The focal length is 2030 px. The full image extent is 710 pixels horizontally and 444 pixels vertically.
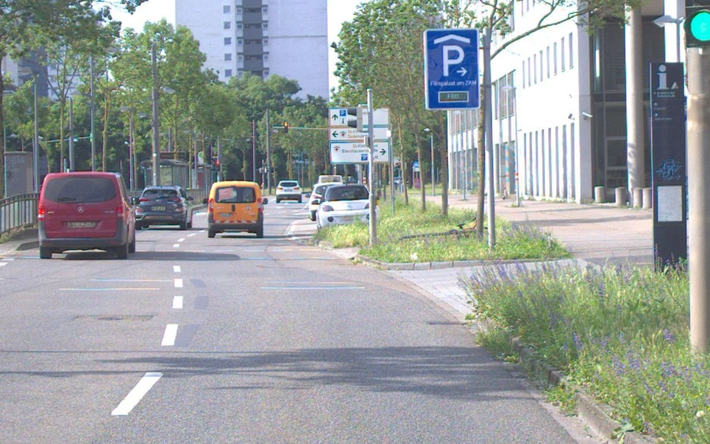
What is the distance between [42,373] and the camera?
16.6m

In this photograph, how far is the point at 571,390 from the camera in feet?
47.4

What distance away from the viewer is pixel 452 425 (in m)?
13.0

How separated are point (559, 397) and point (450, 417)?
151 cm

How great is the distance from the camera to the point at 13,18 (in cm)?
5066

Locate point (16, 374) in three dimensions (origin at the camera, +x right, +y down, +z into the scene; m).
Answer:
(-2.76, 1.24, 16.56)

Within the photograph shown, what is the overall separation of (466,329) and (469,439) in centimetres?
921

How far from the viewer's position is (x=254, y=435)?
1270 centimetres

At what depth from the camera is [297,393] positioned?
14921 millimetres

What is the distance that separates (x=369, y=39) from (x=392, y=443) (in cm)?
5549

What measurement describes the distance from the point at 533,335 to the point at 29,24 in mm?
34521

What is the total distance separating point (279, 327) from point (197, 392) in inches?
266

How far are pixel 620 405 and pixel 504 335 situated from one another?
6379mm

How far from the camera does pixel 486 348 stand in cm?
1888

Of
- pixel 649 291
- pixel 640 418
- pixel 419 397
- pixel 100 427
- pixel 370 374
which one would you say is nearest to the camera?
pixel 640 418

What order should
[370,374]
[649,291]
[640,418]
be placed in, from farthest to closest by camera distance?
1. [649,291]
2. [370,374]
3. [640,418]

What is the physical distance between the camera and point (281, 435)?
40.8 feet

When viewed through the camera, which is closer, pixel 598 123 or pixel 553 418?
pixel 553 418

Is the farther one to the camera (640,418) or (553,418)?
(553,418)

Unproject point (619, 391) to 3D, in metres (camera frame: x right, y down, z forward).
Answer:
(1.68, 1.07, 12.93)

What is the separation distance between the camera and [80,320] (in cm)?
2297

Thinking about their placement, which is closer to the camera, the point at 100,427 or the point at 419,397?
the point at 100,427

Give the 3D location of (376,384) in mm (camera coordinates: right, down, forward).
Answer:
(166, 1240, 15633)
